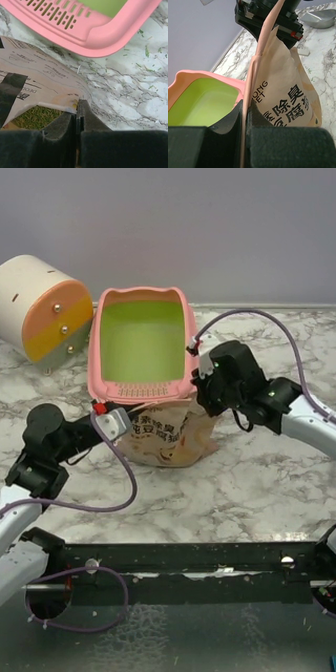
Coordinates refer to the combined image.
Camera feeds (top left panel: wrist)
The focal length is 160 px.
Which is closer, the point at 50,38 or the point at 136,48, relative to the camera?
the point at 50,38

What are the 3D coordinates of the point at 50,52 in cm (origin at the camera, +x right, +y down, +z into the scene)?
(-6.8, -6.4, 32.3)

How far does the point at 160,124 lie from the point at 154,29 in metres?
0.196

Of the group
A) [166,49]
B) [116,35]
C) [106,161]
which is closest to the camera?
[106,161]

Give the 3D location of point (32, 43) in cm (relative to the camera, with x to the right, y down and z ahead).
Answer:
(-10.5, -8.3, 32.3)

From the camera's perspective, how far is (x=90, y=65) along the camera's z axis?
1.057 ft

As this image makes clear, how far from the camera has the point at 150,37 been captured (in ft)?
1.050

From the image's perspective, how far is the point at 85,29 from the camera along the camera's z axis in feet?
0.748

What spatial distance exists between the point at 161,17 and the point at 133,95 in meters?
0.170

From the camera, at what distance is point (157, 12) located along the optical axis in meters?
0.320

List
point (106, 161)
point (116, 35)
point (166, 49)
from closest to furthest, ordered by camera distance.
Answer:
1. point (106, 161)
2. point (116, 35)
3. point (166, 49)

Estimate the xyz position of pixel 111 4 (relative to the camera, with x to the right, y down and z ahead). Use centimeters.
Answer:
(5.6, -16.1, 31.7)

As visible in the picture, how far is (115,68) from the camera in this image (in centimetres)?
32.1

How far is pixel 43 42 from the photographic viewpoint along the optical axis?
12.75 inches

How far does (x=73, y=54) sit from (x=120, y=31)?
122 mm

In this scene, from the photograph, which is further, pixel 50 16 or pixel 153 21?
pixel 153 21

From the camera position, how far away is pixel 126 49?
1.052 ft

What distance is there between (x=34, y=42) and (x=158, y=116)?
298 millimetres

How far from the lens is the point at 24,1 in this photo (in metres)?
0.231

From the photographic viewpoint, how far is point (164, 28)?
319mm

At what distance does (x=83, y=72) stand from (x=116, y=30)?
12.3 centimetres

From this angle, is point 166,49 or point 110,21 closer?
point 110,21

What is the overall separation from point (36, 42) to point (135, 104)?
240 millimetres
